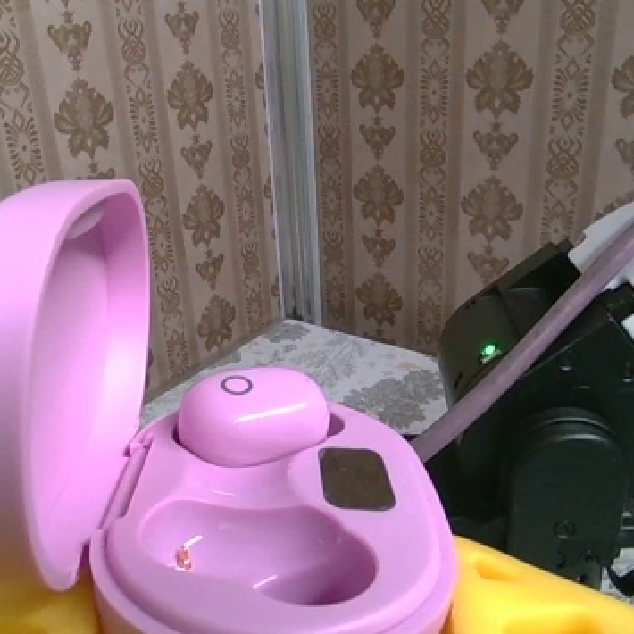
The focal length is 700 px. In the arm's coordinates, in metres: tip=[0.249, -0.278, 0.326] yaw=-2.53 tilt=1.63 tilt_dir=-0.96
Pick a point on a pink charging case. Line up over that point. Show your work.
Pink charging case: pixel (261, 540)
Where the gripper would land: (271, 577)
Gap right in the image ≈ 0.000 m
Gap up in the image ≈ -0.010 m (as if seen from straight overhead; perspective puts the point's pixel above the landing spot)
Image right, in the arm's axes = (cos(yaw), sin(yaw)) = (cos(-2.53), sin(-2.53)) = (-0.819, -0.574)
Image up, in the arm's axes = (-sin(yaw), cos(yaw)) = (0.574, -0.819)
Move = gap right × image right + gap up × image up = 0.000 × (-0.819, -0.574) + (-0.010) × (0.574, -0.819) = (-0.006, 0.008) m
Target = tip + move = (0.249, -0.278) + (-0.006, 0.008) = (0.243, -0.270) m
Length of the move = √((-0.006)² + 0.008²) = 0.010 m
Lined up already (within 0.02 m)? 0.010 < 0.02, so yes
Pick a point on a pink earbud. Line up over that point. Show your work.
Pink earbud: pixel (245, 418)
Where the gripper would land: (271, 577)
Gap right in the image ≈ -0.001 m
Gap up in the image ≈ 0.004 m
Image right, in the arm's axes = (cos(yaw), sin(yaw)) = (cos(-2.53), sin(-2.53)) = (-0.819, -0.574)
Image up, in the arm's axes = (-sin(yaw), cos(yaw)) = (0.574, -0.819)
Move = gap right × image right + gap up × image up = -0.001 × (-0.819, -0.574) + 0.004 × (0.574, -0.819) = (0.003, -0.003) m
Target = tip + move = (0.249, -0.278) + (0.003, -0.003) = (0.252, -0.281) m
Length of the move = √(0.003² + (-0.003)²) = 0.004 m
Lined up already (within 0.02 m)? 0.004 < 0.02, so yes
